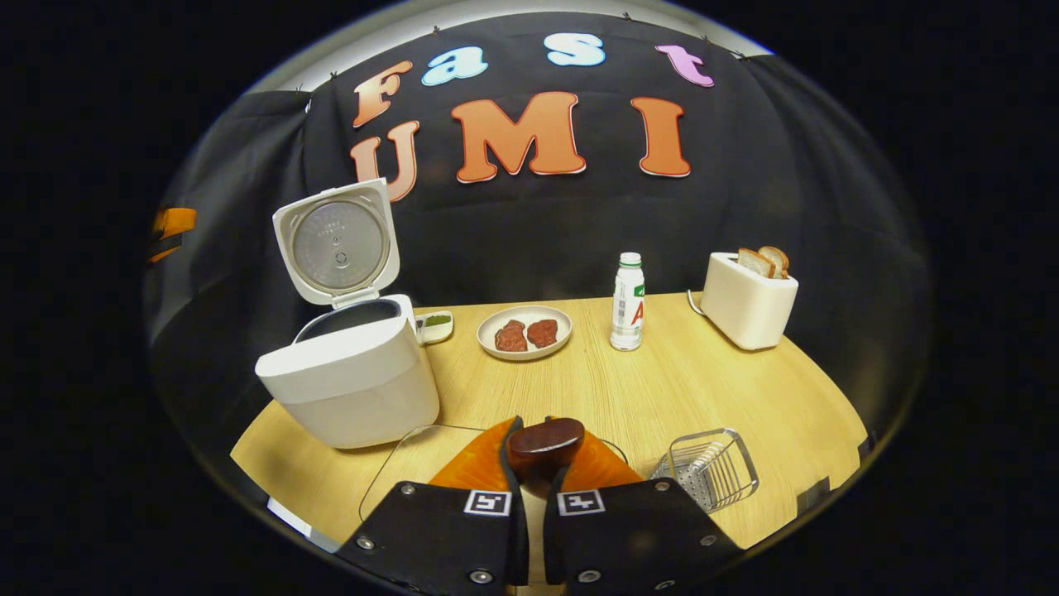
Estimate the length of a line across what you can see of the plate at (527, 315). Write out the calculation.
True size: about 19.4 cm
Edge pixels: (476, 333), (570, 333)
Apparent size = 570 - 476 = 94 px
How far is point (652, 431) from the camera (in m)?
0.263
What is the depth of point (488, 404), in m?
0.351
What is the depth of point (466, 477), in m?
0.082
